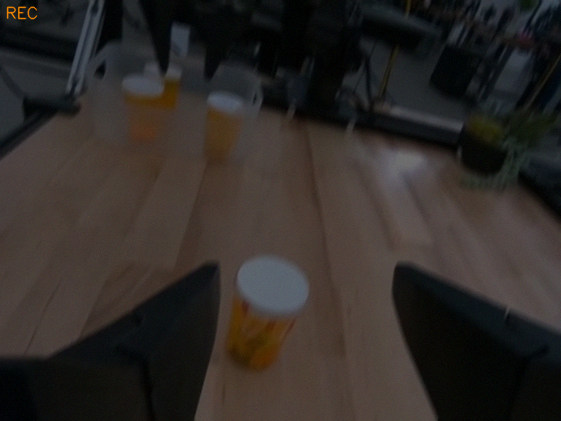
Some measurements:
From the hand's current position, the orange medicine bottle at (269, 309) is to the left.
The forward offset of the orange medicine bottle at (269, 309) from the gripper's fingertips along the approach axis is 3.5 inches.
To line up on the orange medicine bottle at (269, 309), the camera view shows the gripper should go down.
